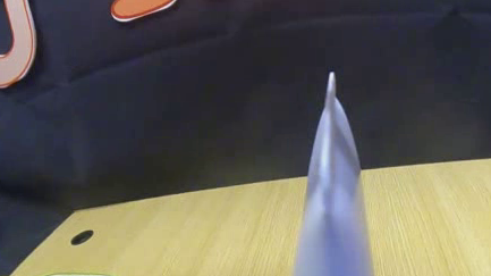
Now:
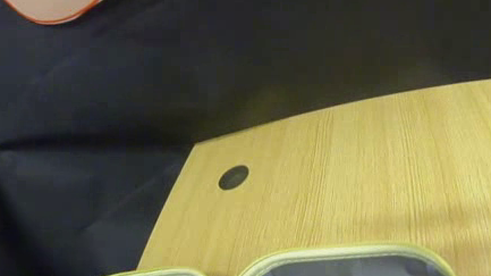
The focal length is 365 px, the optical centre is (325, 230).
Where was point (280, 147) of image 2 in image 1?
[121, 220]
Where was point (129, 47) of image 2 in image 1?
[35, 124]
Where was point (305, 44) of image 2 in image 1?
[137, 141]
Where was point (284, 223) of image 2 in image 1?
[91, 271]
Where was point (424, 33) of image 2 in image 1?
[217, 136]
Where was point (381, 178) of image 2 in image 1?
[160, 248]
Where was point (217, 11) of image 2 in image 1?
[84, 109]
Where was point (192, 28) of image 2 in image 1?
[70, 119]
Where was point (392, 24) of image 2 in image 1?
[193, 128]
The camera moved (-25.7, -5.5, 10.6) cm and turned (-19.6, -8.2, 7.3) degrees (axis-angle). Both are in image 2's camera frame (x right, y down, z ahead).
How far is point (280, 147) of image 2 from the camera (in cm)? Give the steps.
Same point in image 1: (121, 220)
Lens distortion: too large to triangulate
Estimated depth ≈ 55.3 cm
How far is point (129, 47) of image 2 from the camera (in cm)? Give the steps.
Same point in image 1: (35, 124)
Lens distortion: too large to triangulate
Estimated depth ≈ 37.2 cm
